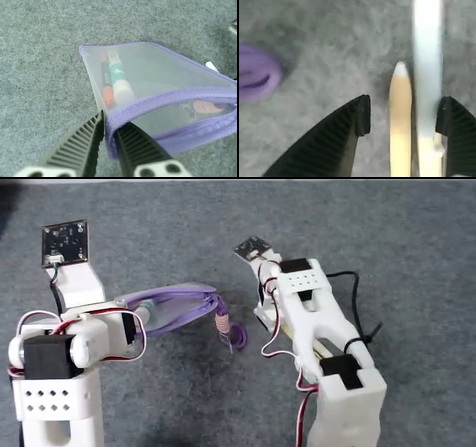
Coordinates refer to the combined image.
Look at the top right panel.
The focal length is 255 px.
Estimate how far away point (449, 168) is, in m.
0.08
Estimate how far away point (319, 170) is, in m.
0.08
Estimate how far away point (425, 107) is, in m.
0.13
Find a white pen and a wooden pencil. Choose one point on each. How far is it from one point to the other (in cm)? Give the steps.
White pen: at (427, 68), depth ≈ 12.3 cm
Wooden pencil: at (400, 119), depth ≈ 12.7 cm
Gap across the image ≈ 2.9 cm
Depth gap = 12.7 − 12.3 = 0.4 cm
Straight-line distance = √(gap across the image² + depth gap²) = √(2.9² + 0.4²) = 2.9 cm
